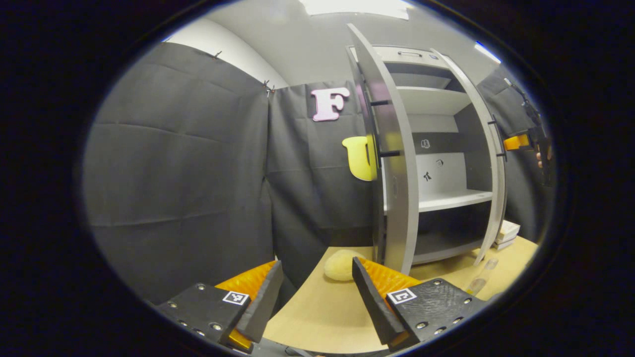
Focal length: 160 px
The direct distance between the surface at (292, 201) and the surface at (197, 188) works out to 60.3 centimetres.
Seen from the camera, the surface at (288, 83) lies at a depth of 247.4 centimetres.
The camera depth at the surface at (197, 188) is 62.0 centimetres.
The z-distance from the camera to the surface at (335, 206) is 97.1 centimetres.
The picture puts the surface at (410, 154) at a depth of 19.2 centimetres.
